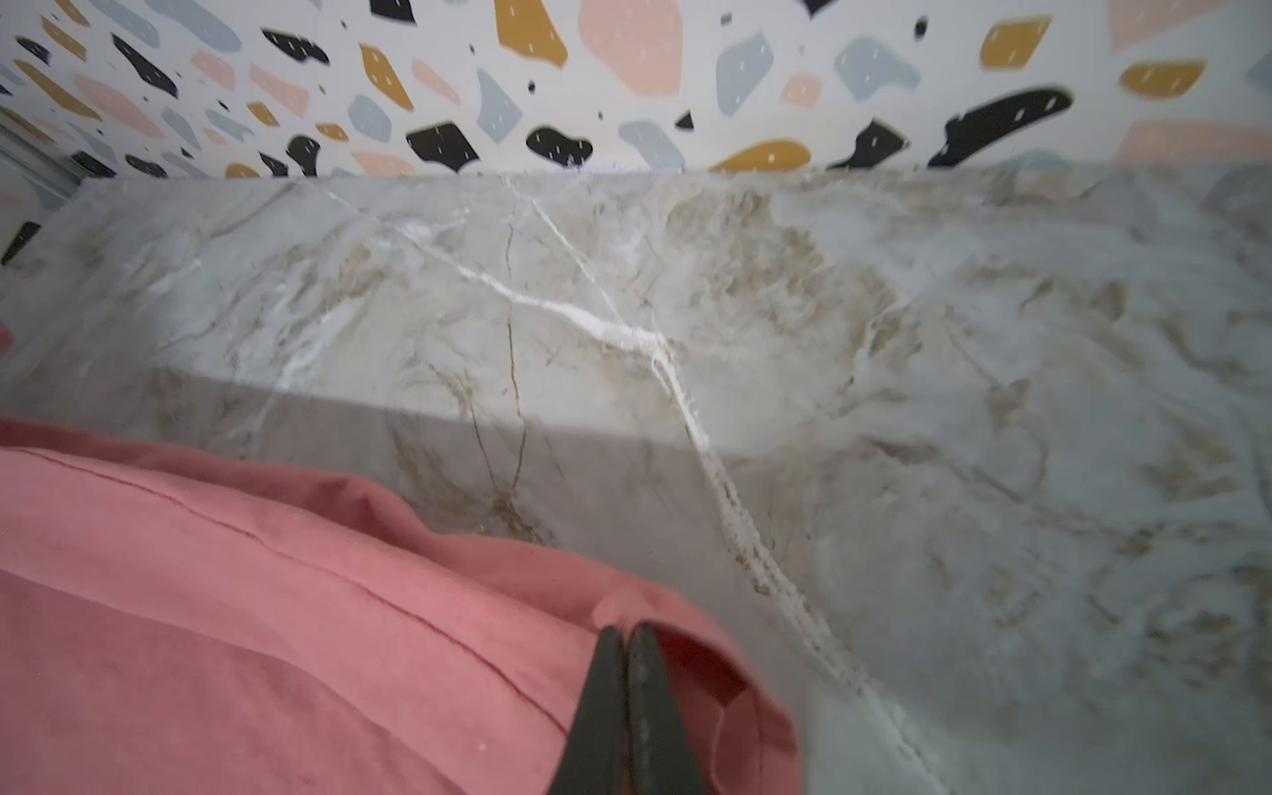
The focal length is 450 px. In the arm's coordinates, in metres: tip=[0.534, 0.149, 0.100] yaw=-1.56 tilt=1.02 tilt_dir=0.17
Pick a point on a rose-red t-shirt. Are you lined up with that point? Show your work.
Rose-red t-shirt: pixel (275, 620)
Where the gripper would land, going straight down: (676, 658)
Offset right in the picture ~ -0.159 m
Offset up in the picture ~ 0.014 m
Picture right, in the arm's axes = (cos(yaw), sin(yaw)) = (cos(-1.56), sin(-1.56)) = (0.011, -1.000)
Picture up, in the arm's axes = (-sin(yaw), cos(yaw)) = (1.000, 0.011)
Move = offset right * picture right + offset up * picture up = -0.159 * (0.011, -1.000) + 0.014 * (1.000, 0.011) = (0.012, 0.159) m
Target = tip + move = (0.534, 0.149) + (0.012, 0.159) = (0.546, 0.308) m
Distance to move = sqrt(0.012**2 + 0.159**2) = 0.159 m
Lined up (within 0.02 m)? 0.159 >= 0.02, so no
